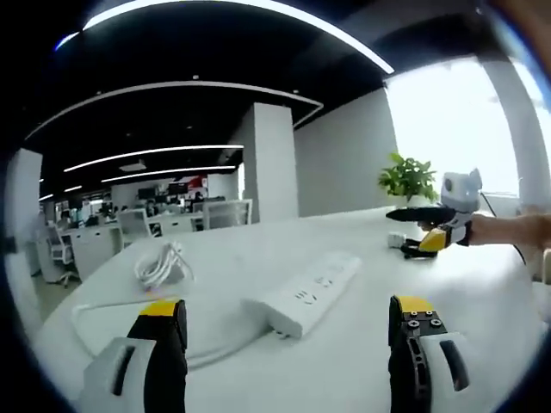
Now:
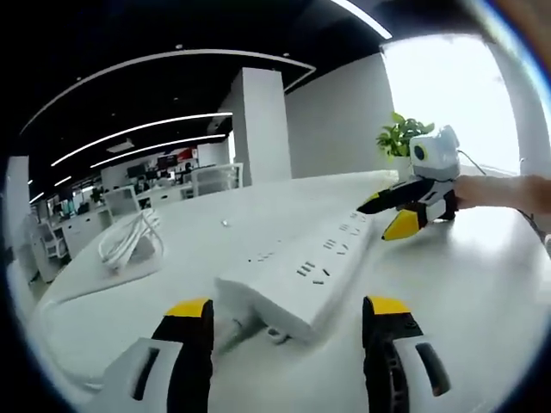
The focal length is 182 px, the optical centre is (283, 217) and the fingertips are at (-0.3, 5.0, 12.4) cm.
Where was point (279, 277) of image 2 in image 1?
[283, 297]
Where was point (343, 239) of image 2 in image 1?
[330, 275]
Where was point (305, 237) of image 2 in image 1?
[306, 272]
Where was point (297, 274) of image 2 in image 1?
[295, 297]
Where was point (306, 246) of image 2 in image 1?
[304, 280]
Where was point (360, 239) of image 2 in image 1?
[343, 275]
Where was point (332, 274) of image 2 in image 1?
[319, 298]
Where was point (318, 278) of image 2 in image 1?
[308, 300]
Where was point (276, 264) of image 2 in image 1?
[283, 289]
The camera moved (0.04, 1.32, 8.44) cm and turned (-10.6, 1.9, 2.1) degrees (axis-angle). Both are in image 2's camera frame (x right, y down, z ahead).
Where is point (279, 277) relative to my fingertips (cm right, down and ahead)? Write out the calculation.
Same point in image 1: (283, 297)
Lens distortion: too large to triangulate
Estimated depth: about 12.6 cm
Right of the camera = (x - centre x) * depth / focal length = (279 - 283) * 12.6 / 182 = -0.3 cm
Down from the camera = (y - centre y) * depth / focal length = (277 - 217) * 12.6 / 182 = 4.2 cm
From the fingertips = (right, down, depth) - fingertips = (-0.3, 4.2, 12.6) - (-0.3, 5.0, 12.4) = (0.0, -0.8, 0.2) cm
Between the fingers? yes
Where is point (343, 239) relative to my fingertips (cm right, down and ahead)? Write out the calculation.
Same point in image 1: (330, 275)
Lens distortion: too large to triangulate
Estimated depth: about 17.6 cm
Right of the camera: about 6.0 cm
Down from the camera: about 2.3 cm
From the fingertips = (right, down, depth) - fingertips = (6.0, 2.3, 17.6) - (-0.3, 5.0, 12.4) = (6.3, -2.7, 5.2) cm
Between the fingers? no
